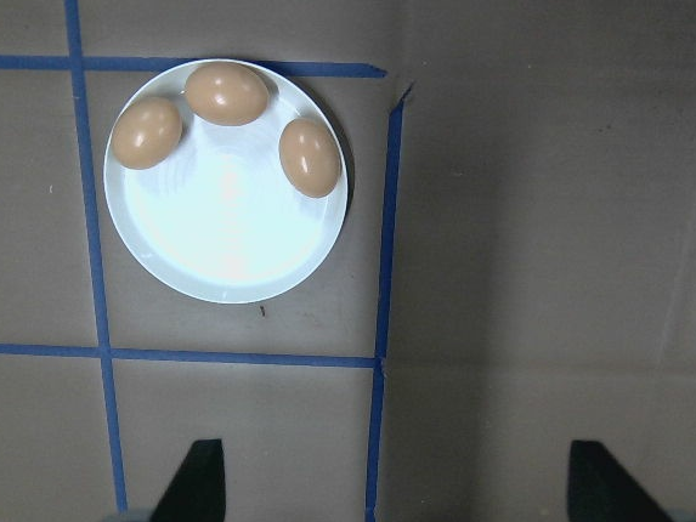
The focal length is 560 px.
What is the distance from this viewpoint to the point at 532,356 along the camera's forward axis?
47.3cm

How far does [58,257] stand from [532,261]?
383 millimetres

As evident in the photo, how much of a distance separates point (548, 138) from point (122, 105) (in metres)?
0.320

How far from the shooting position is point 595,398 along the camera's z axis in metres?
0.483

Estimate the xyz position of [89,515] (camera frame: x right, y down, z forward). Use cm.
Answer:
(-24.7, 24.3, 52.8)

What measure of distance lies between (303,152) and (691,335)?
0.350 metres

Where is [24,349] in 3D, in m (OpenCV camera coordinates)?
(-0.279, 0.076, 0.480)

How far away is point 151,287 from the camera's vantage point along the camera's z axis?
0.461 metres

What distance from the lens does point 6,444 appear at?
50.7 centimetres

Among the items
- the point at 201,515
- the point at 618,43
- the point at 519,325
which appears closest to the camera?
the point at 201,515

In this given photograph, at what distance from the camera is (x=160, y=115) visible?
394 mm

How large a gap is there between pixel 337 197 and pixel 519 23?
17.7 centimetres

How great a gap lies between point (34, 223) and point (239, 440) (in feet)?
0.825

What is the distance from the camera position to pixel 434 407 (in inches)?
19.20

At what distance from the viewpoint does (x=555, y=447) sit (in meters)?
0.497

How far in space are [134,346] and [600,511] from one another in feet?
1.405

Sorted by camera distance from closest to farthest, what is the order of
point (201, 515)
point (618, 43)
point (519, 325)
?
1. point (201, 515)
2. point (618, 43)
3. point (519, 325)

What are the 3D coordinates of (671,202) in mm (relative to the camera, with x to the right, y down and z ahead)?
(247, -45, 434)

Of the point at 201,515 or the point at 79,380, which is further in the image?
the point at 79,380

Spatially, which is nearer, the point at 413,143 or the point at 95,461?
the point at 413,143

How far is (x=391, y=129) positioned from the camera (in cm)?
42.3

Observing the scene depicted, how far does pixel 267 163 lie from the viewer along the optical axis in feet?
1.397

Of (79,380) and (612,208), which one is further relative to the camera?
(79,380)
